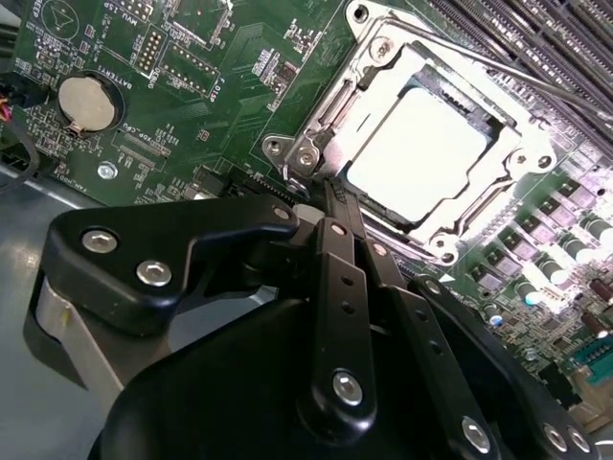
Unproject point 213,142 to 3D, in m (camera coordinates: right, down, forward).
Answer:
(-0.037, -0.034, 0.151)

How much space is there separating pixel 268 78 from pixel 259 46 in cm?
1.1

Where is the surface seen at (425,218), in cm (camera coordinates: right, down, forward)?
(5.1, -0.3, 15.9)

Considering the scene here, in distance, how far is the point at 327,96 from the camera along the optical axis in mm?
138

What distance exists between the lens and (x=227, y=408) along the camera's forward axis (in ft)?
0.202

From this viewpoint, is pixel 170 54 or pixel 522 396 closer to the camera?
pixel 522 396

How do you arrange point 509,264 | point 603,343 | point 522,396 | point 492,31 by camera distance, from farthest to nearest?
point 603,343 > point 509,264 > point 492,31 > point 522,396

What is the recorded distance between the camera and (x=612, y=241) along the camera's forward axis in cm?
16.3

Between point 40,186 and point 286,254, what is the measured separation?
114 mm

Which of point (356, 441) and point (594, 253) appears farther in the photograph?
point (594, 253)

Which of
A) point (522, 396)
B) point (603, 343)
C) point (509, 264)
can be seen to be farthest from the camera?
point (603, 343)

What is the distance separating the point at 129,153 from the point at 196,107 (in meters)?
0.035

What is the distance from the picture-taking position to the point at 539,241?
16.7 cm

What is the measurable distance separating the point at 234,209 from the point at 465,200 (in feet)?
0.329

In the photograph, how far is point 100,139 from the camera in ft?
0.494

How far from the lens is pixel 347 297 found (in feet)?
0.288

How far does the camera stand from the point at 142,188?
0.161m

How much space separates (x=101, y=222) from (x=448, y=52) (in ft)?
0.402

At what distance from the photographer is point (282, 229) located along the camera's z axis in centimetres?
10.9

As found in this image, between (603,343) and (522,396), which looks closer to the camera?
(522,396)

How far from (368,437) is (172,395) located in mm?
35

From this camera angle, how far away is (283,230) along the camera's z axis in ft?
0.358

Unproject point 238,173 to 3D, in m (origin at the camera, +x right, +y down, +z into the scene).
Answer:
(-0.027, -0.021, 0.154)
